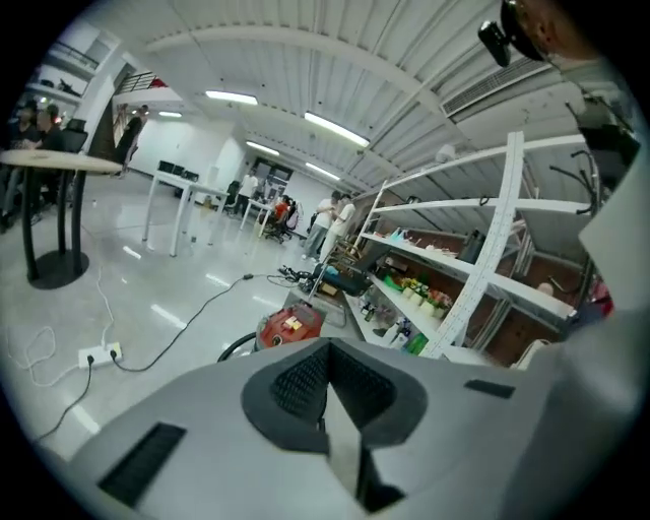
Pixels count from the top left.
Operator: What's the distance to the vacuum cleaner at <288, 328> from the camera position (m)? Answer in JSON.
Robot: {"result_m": 0.60}
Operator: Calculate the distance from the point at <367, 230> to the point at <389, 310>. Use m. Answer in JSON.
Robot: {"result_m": 1.41}
